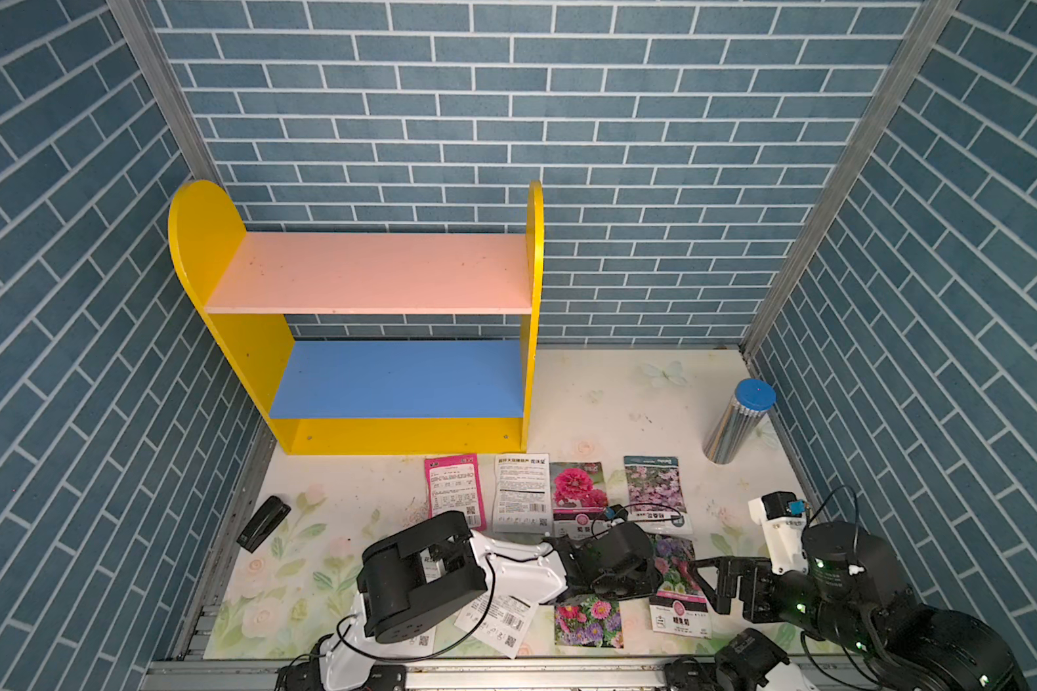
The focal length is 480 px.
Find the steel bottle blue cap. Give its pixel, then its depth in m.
(741, 414), 0.901 m
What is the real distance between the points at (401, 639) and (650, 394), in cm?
84.5
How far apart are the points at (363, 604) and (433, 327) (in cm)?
81.3
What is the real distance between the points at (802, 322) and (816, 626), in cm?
77.2
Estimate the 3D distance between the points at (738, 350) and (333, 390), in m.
1.005
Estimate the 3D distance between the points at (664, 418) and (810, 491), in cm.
33.6
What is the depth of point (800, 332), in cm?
107.8
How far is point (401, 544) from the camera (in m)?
0.519
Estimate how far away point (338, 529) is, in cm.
92.8
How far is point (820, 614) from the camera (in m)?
0.493
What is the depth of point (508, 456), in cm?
102.2
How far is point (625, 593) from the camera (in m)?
0.750
